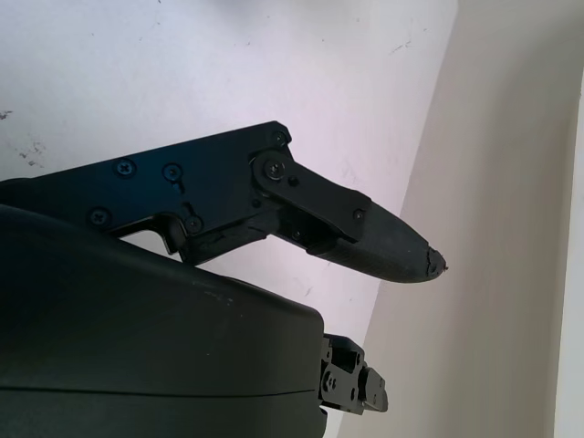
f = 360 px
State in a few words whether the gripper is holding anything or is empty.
It looks empty.

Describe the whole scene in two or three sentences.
Black mechanical parts, some with visible screws and joints, extend in from the left side of the view. Behind them is a plain, pale surface with a few small marks, next to a beige area on the right. No separate object is being held.

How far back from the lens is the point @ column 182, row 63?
about 0.215 m

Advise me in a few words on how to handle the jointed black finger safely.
Keep your fingers clear of its joints.

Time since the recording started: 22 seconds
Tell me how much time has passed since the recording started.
22 seconds have passed since the recording started.

